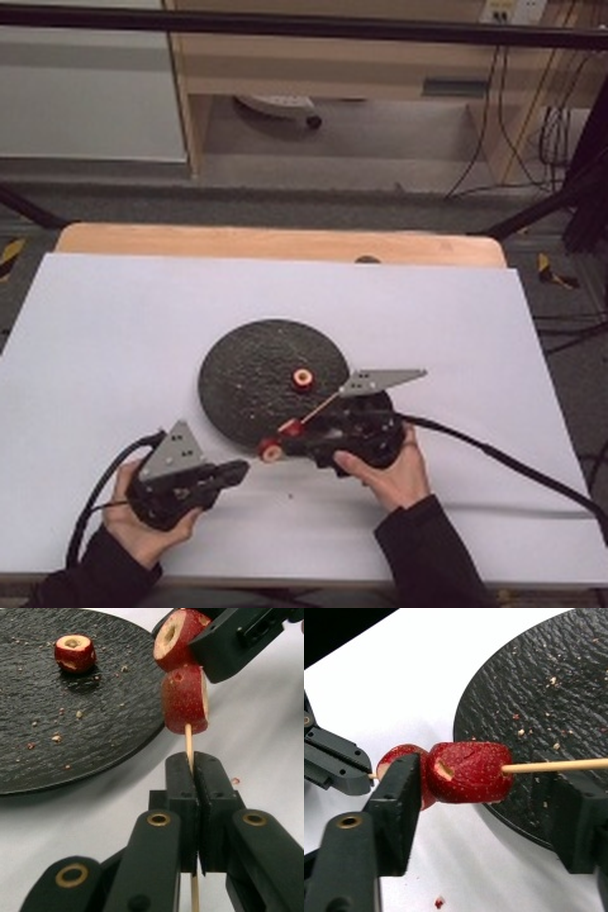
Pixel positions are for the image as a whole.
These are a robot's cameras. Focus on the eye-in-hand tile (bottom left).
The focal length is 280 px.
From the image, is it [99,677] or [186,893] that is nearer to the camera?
[186,893]

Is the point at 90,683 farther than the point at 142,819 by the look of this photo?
Yes

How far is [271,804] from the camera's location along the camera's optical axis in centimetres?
16.5

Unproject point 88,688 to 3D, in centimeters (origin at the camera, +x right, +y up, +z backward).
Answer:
(-4.8, 5.4, -21.1)

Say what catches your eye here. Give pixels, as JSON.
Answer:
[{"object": "wooden skewer", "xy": [188, 742]}]

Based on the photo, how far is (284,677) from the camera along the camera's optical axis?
0.253 metres

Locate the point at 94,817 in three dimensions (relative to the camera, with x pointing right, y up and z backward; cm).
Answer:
(-3.2, -3.2, -15.5)

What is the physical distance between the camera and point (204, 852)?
7.9cm

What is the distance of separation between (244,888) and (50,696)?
0.605ft

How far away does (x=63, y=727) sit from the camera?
182 millimetres

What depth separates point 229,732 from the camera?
203mm

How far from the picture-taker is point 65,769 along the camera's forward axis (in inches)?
5.90

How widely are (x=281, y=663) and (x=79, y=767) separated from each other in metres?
0.229

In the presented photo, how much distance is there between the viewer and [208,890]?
0.420 feet

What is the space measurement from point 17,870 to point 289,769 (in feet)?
0.567

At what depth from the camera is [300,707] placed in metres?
0.226

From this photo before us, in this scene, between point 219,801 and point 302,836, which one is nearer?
point 219,801

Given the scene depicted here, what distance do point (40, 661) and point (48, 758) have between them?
0.110m
